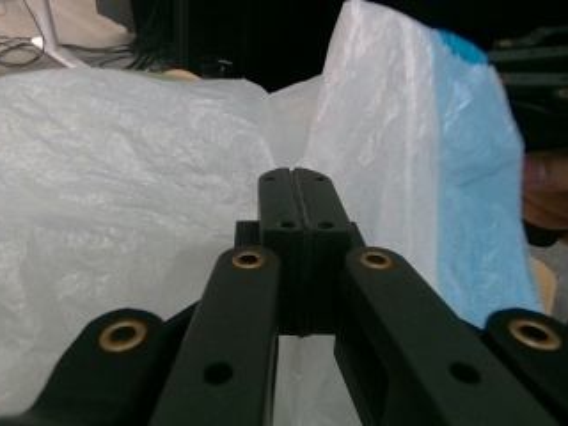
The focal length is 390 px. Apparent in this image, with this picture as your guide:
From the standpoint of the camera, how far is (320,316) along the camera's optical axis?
9.2cm

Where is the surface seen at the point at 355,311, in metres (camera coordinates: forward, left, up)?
(0.071, -0.013, -0.018)

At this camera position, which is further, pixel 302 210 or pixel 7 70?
pixel 7 70

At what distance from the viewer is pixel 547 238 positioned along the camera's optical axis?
0.236 metres

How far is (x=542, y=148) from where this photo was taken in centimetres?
17.6

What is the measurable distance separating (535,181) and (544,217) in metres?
0.042

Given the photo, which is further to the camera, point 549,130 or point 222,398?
point 549,130

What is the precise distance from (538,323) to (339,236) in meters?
0.039

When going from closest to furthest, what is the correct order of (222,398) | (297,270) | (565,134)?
1. (222,398)
2. (297,270)
3. (565,134)

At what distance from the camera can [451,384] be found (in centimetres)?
4.9

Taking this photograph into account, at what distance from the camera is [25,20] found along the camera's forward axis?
1.870 metres

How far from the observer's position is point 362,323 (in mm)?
68

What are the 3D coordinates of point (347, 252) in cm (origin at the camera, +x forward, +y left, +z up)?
(8.0, -1.3, -0.8)

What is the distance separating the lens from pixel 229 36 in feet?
4.942

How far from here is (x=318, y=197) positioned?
0.103 metres

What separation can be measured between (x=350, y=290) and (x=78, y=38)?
2.288 metres

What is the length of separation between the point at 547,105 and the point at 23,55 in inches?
82.55

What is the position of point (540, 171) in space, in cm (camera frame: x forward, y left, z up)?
(17.9, -11.7, 1.9)

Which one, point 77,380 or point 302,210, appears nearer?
point 77,380

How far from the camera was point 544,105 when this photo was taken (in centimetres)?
16.4

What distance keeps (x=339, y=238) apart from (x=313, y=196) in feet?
0.068

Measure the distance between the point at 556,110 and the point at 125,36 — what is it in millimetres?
2239

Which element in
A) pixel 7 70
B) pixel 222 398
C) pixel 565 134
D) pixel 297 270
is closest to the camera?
pixel 222 398
